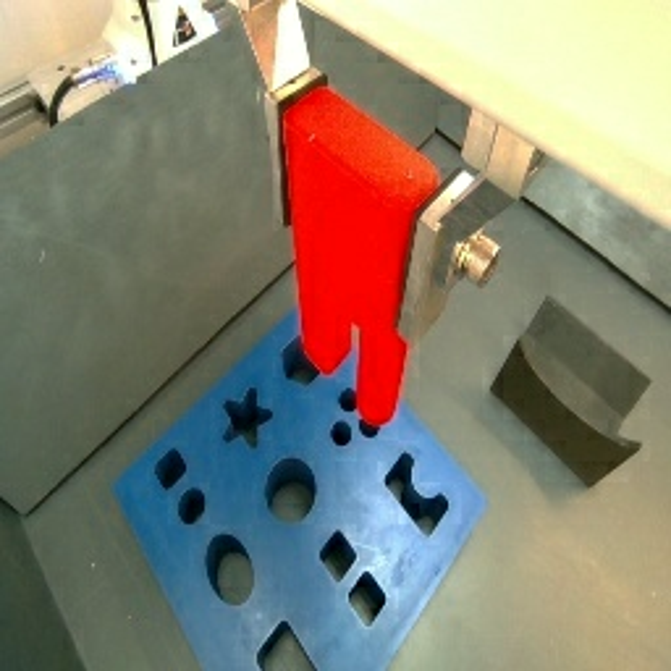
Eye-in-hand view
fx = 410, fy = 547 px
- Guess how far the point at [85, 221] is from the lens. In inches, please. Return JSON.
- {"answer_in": 15}
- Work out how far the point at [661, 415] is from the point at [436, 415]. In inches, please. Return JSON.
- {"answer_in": 10}
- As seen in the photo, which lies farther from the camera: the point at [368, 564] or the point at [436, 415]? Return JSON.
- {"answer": "point at [436, 415]"}
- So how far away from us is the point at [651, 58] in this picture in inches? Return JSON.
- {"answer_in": 2}
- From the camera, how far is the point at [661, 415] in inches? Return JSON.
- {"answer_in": 17}
